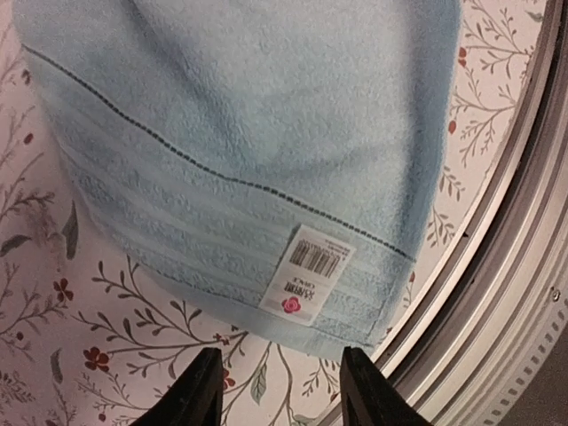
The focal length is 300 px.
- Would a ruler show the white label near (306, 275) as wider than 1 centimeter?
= yes
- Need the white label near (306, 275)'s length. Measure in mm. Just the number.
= 48
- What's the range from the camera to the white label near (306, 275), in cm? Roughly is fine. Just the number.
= 15
